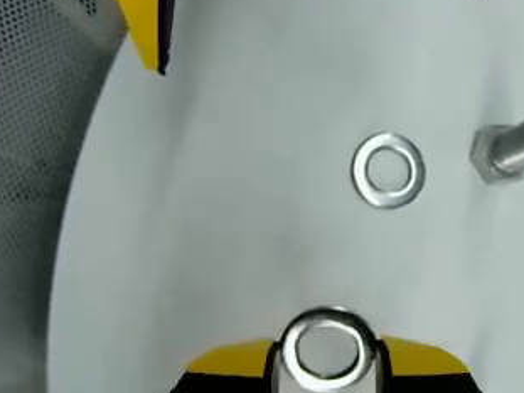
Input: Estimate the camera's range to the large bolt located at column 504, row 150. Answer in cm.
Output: 14.9 centimetres
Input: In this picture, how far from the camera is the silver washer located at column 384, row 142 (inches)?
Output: 6.7 inches
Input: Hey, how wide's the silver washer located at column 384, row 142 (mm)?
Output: 35 millimetres
